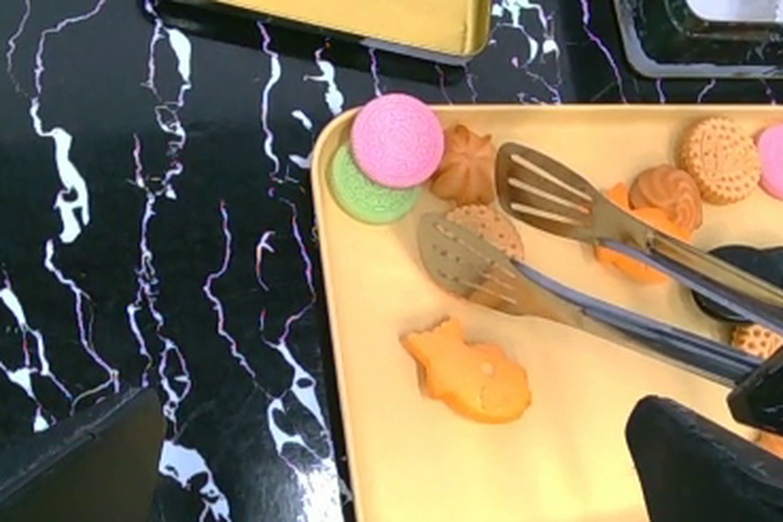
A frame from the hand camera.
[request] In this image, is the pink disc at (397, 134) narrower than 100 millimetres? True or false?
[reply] true
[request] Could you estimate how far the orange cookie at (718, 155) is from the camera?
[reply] approximately 446 millimetres
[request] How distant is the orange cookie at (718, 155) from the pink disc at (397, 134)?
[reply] approximately 183 millimetres
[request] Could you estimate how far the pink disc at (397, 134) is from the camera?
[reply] approximately 386 millimetres
